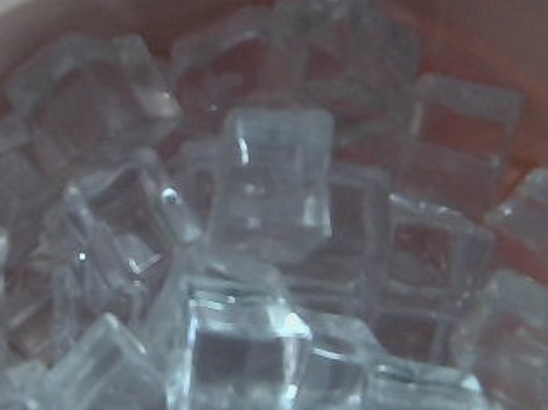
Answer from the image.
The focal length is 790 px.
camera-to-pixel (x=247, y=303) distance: 0.142 meters.
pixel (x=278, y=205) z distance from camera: 0.149 meters.
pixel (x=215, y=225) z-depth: 0.153 meters.
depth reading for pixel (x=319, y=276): 0.170 meters.
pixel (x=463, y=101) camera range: 0.172 meters.
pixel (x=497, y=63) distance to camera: 0.162 meters.
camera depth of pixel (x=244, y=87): 0.152 meters.
